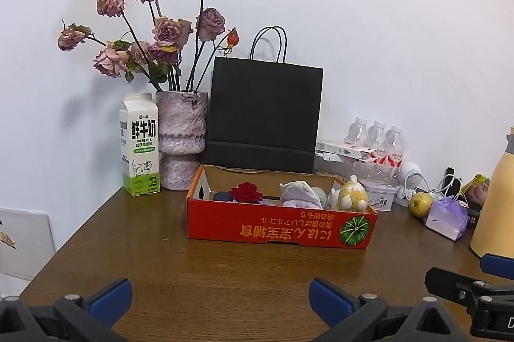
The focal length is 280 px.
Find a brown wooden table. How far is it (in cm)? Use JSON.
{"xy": [222, 299], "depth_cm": 32.9}
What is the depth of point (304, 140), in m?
0.608
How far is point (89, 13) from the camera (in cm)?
58.4
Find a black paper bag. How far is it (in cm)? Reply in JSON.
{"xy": [263, 117], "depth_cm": 60.0}
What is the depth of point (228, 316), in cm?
29.9
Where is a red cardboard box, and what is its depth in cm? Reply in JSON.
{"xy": [278, 226], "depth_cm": 44.1}
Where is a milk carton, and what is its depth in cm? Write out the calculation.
Position in the image: (141, 146)
Endpoints: (120, 145), (158, 144)
Span in pixels = √((158 − 120)² + (145 − 144)²) = 38 px
Physical span ≈ 8.6 cm
Depth = focal length × physical span / span in pixels = 280 × 8.6 / 38 = 63.4 cm
